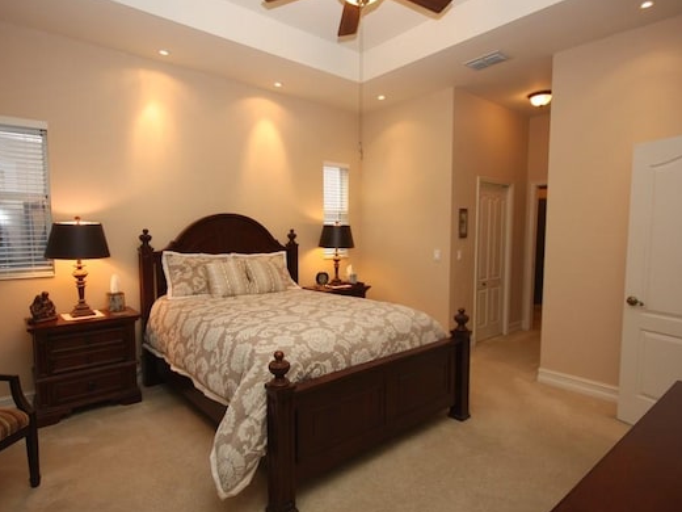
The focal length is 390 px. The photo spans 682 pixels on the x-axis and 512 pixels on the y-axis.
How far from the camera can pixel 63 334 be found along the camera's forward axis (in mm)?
2801

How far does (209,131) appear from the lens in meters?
3.98

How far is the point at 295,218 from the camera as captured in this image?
15.5 feet

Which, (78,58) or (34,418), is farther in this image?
(78,58)

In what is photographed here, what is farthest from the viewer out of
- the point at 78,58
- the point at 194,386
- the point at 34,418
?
the point at 78,58

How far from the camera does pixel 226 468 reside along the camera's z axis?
1871 millimetres

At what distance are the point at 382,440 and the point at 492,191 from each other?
367 cm

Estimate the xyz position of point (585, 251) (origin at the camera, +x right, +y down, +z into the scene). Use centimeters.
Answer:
(210, -4, 352)

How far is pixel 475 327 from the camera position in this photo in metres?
4.95

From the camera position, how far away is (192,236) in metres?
3.79

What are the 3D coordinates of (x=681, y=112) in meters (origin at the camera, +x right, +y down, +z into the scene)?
(2.48, -1.05, 3.01)

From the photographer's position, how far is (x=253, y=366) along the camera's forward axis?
204cm

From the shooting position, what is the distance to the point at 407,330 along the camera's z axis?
2717mm

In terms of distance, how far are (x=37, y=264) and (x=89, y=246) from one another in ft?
2.04

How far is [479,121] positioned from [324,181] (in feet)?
6.44

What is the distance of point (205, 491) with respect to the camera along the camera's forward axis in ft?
6.95

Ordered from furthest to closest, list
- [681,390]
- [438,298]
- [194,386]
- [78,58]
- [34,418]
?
[438,298]
[78,58]
[194,386]
[34,418]
[681,390]

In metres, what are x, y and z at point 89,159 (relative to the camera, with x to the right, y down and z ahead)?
(-2.17, -0.83, 3.27)

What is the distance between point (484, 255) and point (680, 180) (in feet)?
7.82

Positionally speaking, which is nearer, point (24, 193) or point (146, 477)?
point (146, 477)

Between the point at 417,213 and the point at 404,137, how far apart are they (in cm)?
96

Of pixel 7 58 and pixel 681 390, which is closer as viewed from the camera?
pixel 681 390

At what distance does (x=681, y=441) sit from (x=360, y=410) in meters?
1.46
